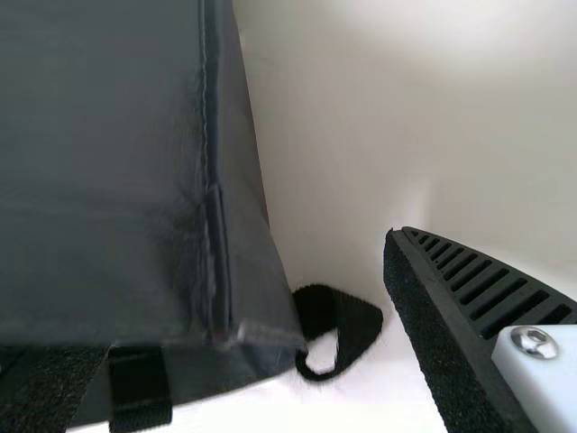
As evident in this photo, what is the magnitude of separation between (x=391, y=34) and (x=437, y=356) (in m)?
0.143

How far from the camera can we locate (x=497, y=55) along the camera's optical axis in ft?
0.447

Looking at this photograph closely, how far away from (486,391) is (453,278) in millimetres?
32

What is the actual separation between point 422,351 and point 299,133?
0.128m

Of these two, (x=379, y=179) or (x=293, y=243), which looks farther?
(x=293, y=243)

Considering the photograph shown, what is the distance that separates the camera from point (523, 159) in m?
0.129

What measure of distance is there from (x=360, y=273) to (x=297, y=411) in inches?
3.02

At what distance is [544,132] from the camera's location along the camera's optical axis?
126 millimetres

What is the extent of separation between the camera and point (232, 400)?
0.195m

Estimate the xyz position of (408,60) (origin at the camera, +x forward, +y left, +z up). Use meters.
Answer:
(0.156, -0.053, 0.069)

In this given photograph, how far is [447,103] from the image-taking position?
0.145 metres

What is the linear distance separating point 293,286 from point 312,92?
0.100 m

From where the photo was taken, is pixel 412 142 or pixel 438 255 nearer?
pixel 438 255

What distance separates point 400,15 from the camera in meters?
0.160

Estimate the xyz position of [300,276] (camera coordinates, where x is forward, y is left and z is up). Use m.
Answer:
(0.179, -0.006, -0.031)

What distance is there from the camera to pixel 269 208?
19.4cm

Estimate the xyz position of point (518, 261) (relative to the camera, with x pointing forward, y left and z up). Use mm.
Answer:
(127, -83, -16)

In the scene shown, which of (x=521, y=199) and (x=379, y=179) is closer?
(x=521, y=199)

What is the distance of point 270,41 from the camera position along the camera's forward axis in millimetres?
202

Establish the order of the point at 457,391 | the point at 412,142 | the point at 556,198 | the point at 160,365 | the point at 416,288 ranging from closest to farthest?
1. the point at 457,391
2. the point at 416,288
3. the point at 556,198
4. the point at 412,142
5. the point at 160,365

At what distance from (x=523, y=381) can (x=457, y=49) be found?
0.134 metres

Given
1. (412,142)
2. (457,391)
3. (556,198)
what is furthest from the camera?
(412,142)

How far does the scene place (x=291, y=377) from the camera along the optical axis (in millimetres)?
176
